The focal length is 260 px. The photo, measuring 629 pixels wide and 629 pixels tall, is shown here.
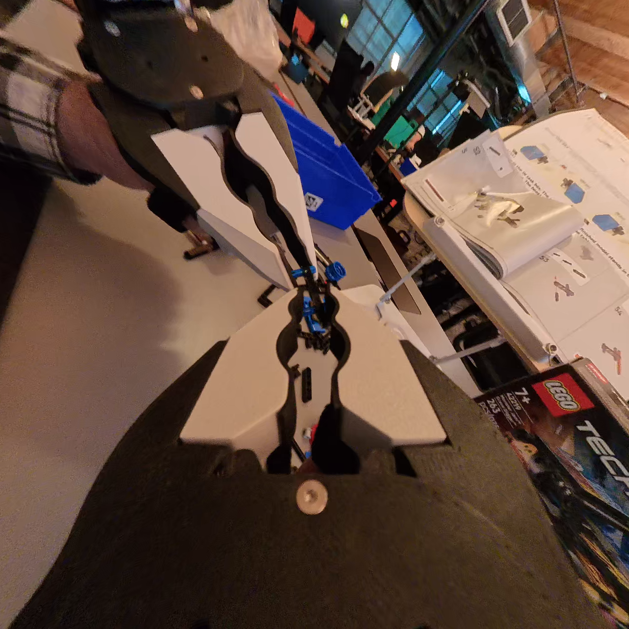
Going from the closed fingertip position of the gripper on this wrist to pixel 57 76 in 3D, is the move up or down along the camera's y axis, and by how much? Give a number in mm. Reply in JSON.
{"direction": "up", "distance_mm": 139}

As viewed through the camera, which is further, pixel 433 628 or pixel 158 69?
pixel 158 69

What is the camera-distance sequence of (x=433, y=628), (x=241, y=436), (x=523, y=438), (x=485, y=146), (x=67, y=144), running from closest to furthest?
(x=433, y=628), (x=241, y=436), (x=67, y=144), (x=523, y=438), (x=485, y=146)

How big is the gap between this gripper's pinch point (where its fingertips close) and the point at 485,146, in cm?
36.6

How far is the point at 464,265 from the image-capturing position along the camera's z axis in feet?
1.059

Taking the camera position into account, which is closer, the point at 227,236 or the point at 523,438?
the point at 227,236

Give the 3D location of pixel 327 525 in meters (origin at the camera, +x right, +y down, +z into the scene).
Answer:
(0.002, 0.037, 0.046)

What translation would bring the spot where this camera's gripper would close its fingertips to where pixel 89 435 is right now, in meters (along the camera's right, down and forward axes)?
(-0.141, 0.091, 0.012)

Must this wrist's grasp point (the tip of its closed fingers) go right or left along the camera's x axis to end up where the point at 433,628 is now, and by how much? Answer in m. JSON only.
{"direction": "right", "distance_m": 0.016}

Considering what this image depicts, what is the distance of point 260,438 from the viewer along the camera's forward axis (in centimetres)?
6.7

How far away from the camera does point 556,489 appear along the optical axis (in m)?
0.227

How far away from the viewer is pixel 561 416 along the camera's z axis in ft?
0.742

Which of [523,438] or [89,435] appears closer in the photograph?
[89,435]

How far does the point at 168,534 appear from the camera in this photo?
0.146ft

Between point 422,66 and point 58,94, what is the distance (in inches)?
43.87

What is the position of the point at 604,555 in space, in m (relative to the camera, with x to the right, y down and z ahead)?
(0.224, 0.185, 0.203)

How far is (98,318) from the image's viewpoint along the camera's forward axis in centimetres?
20.5

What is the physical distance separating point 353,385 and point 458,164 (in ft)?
1.324

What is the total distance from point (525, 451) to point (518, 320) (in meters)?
0.138

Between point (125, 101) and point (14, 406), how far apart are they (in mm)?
178

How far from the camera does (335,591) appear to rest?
0.039m

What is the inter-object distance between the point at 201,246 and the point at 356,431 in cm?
29.2

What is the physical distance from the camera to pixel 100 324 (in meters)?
0.204

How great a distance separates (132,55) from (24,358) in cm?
18.5

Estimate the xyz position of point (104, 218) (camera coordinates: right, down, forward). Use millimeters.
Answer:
(-204, -94, 257)

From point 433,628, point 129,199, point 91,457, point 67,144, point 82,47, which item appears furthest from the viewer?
point 129,199

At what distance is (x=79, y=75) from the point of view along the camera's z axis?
0.179m
